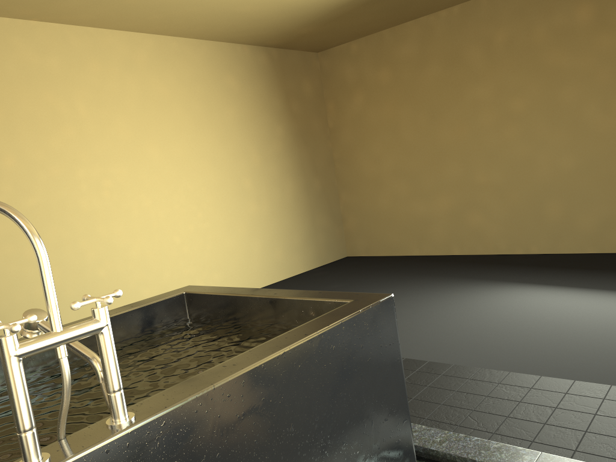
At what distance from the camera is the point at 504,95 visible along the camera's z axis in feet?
17.7

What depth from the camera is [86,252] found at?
4.40 metres

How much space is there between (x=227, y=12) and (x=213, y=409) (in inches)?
166

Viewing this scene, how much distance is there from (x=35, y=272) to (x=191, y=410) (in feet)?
11.6

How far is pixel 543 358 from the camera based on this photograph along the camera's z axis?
9.36 ft

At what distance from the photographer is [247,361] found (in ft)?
4.11

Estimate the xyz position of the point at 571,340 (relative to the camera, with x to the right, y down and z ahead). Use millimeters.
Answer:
(1510, 671, 3053)

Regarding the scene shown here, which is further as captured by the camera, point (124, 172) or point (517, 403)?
point (124, 172)

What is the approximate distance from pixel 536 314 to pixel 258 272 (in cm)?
307

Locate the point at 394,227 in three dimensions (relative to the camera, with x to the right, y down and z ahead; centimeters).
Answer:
(106, 5, 651)

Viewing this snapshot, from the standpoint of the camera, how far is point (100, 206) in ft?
14.8

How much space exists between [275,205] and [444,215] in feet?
6.32

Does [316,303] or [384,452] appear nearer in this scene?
[384,452]

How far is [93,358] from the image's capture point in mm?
1030

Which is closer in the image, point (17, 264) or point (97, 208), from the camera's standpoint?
point (17, 264)

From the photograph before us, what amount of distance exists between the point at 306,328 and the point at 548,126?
458 centimetres

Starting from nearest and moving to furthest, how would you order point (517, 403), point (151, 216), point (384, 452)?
point (384, 452), point (517, 403), point (151, 216)

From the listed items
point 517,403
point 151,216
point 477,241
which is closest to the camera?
point 517,403

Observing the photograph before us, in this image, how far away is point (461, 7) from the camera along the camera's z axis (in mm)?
5536

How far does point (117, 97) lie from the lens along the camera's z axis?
4.68 metres

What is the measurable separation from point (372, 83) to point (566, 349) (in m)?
4.23

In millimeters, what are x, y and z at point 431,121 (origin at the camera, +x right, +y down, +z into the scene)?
(1377, -1131, 5970)

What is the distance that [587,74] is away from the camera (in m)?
4.89
